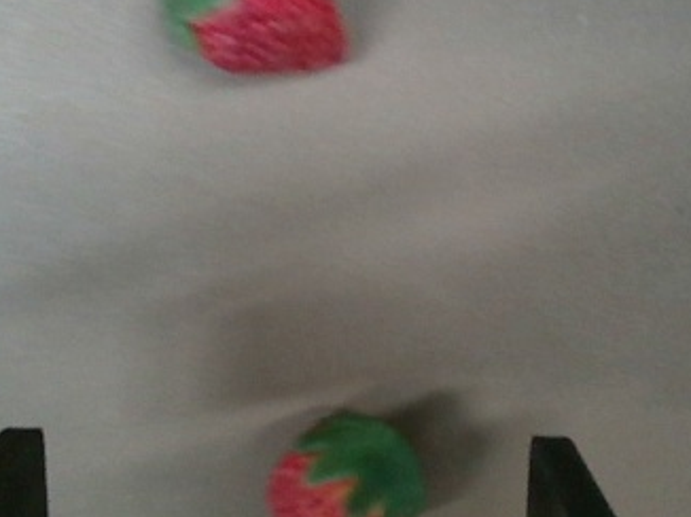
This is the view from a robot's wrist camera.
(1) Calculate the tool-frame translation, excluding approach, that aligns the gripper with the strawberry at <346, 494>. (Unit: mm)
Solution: Right 12 mm, down 0 mm
